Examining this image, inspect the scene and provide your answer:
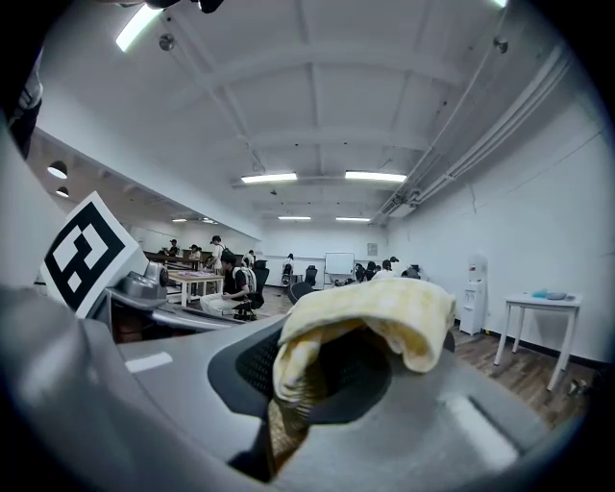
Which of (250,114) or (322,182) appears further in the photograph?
(322,182)

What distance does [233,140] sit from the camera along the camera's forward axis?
8.492ft

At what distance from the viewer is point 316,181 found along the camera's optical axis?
146.29 inches

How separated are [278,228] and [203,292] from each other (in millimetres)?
3411

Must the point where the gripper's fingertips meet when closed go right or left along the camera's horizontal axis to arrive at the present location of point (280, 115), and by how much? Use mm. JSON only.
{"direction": "left", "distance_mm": 434}

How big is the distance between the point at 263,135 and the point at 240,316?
139.45 inches

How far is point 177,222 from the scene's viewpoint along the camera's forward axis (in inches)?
209.72

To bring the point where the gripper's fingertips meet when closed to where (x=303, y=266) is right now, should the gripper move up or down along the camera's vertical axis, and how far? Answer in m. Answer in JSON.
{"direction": "down", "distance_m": 0.830}

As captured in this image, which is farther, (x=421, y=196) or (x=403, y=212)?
(x=403, y=212)

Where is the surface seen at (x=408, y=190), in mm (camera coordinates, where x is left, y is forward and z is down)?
(-2718, 3147, -1355)

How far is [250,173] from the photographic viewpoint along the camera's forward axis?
11.780 feet

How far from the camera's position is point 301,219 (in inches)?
213.41

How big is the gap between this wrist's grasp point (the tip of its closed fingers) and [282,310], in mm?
3408

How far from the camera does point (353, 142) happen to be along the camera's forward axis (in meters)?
2.44

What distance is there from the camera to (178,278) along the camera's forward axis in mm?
1711

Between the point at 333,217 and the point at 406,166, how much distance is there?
2918 millimetres

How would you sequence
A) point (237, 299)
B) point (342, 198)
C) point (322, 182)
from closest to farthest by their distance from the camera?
1. point (237, 299)
2. point (322, 182)
3. point (342, 198)

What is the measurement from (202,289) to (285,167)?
13.025 ft

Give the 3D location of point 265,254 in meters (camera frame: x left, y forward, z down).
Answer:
(1.463, 5.445, 0.428)

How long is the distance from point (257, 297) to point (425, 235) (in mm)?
4202

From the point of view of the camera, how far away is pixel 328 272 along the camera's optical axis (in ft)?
17.28

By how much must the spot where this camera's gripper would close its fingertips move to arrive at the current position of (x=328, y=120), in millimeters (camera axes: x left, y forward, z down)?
(-467, 2126, -2363)

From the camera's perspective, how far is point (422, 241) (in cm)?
327.4

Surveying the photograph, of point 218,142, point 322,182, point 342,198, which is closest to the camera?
point 218,142

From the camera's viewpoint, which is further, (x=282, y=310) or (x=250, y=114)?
(x=282, y=310)

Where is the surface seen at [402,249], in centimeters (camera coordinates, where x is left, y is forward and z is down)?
(-329.6, 430.8, 21.2)

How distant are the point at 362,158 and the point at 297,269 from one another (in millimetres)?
4147
